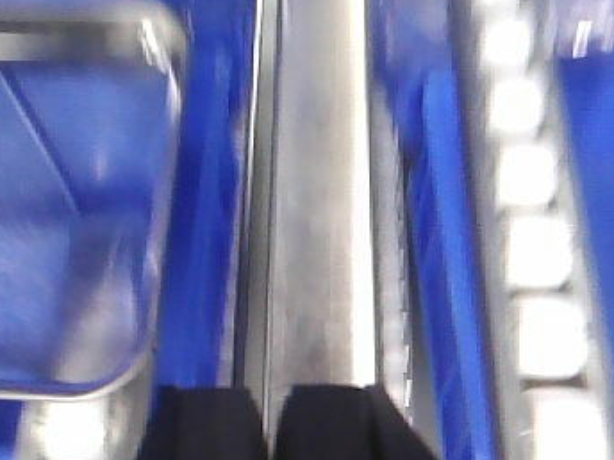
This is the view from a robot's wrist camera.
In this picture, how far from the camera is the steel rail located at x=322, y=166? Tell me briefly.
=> Approximately 0.308 m.
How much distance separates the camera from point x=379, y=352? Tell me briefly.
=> It's 0.270 m away.
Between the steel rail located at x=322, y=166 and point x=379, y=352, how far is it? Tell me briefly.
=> The distance is about 0.073 m.
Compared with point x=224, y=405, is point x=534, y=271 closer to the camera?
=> No
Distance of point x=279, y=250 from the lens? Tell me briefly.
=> Its depth is about 0.288 m.
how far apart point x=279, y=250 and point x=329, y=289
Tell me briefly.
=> approx 0.022 m
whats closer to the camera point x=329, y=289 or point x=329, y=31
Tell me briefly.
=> Looks like point x=329, y=289.
